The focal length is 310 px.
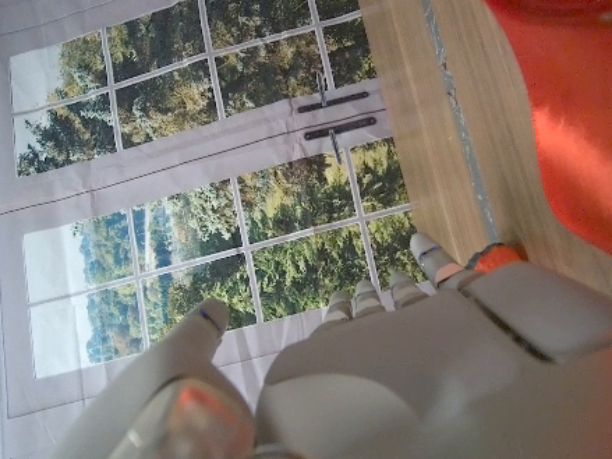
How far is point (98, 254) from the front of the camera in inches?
22.21

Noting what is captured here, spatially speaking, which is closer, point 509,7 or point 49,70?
point 509,7

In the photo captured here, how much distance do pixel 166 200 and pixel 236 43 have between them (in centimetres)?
28.8

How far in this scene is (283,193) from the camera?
530 millimetres

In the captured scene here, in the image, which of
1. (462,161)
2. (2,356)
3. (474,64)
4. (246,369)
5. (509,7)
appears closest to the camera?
(509,7)

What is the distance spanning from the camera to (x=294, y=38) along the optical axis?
563mm

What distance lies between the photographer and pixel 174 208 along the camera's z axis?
555 mm

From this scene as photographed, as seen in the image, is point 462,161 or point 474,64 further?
point 462,161

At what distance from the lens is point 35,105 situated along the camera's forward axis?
62.2 centimetres

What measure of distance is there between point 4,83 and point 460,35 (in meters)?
0.821

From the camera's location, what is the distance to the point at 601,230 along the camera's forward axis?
10.1 centimetres

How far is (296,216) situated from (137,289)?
0.296m

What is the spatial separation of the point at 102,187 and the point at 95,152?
0.064m

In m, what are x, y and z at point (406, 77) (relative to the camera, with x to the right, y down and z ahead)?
(0.120, -0.166, 0.366)

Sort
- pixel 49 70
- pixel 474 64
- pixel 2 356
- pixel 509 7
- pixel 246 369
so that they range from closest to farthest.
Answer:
pixel 509 7
pixel 474 64
pixel 246 369
pixel 2 356
pixel 49 70

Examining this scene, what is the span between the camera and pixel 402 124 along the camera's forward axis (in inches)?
17.13

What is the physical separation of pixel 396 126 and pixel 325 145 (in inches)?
4.81

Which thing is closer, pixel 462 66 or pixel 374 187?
pixel 462 66

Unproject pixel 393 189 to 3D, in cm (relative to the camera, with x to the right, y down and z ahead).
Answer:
(14.8, -6.2, 51.2)

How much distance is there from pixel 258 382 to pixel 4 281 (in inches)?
19.09

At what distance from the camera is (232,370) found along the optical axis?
0.508 metres

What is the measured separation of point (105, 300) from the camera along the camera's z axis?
552 mm

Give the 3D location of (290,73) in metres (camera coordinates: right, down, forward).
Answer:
(-0.026, -0.253, 0.555)
